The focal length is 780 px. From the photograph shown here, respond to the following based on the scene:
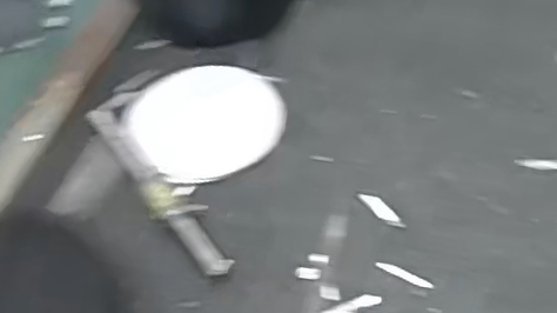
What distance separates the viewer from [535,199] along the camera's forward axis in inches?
22.73

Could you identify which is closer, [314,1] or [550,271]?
[550,271]

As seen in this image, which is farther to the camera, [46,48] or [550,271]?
[46,48]

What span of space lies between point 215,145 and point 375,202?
14.1cm

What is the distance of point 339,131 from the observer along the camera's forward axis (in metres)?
0.630

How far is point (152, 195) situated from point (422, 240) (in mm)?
204

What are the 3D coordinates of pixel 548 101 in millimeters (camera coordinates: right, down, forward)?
(222, -45, 631)

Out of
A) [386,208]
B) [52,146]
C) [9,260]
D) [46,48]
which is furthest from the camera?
[46,48]

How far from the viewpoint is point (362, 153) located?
618 mm

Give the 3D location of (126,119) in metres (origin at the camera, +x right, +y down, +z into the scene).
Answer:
(-0.127, -0.031, 0.657)

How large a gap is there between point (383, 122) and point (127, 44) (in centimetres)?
24.9

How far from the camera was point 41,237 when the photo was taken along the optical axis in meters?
0.554

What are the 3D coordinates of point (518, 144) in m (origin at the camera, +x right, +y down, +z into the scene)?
(0.191, -0.010, 0.610)

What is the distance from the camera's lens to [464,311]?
20.93 inches

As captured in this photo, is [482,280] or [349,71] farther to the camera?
[349,71]

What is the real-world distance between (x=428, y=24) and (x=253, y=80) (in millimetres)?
168

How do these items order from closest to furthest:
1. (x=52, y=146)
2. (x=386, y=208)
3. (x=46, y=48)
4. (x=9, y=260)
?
(x=9, y=260)
(x=386, y=208)
(x=52, y=146)
(x=46, y=48)

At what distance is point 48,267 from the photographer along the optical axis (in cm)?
54.3

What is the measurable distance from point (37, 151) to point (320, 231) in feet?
0.830

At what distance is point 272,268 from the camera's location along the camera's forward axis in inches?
22.29

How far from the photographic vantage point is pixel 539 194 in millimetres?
578

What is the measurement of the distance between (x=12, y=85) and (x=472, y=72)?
1.398ft

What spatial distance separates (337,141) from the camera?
62.5 cm
